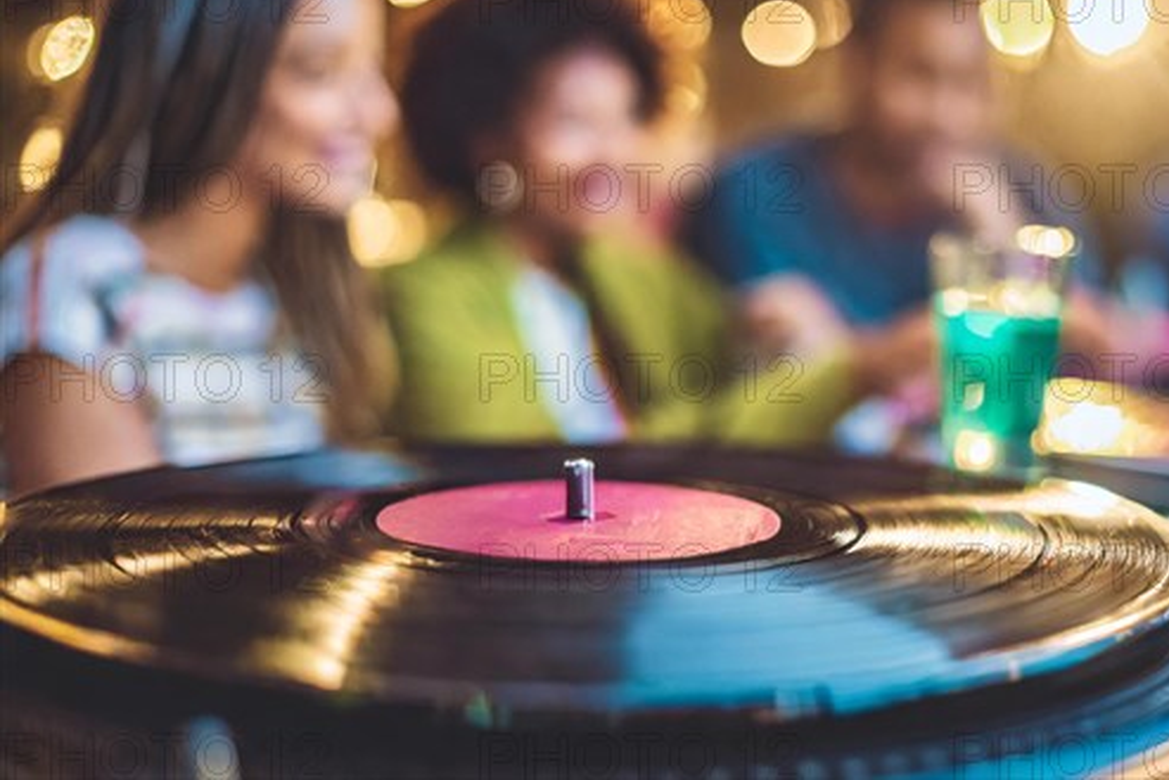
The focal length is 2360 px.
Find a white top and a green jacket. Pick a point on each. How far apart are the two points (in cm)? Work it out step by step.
White top: pixel (565, 359), depth ~ 212.1 cm
Green jacket: pixel (646, 316), depth ~ 220.5 cm
Difference across the image ~ 8.1 cm
Depth difference = 220.5 - 212.1 = 8.4 cm
Distance = sqrt(difference across the image**2 + depth difference**2) = sqrt(8.1**2 + 8.4**2) = 11.7 cm
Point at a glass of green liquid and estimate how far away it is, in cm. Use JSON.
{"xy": [997, 340], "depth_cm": 166.6}
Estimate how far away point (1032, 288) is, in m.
1.68
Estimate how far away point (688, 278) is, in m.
2.24
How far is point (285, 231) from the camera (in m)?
1.91
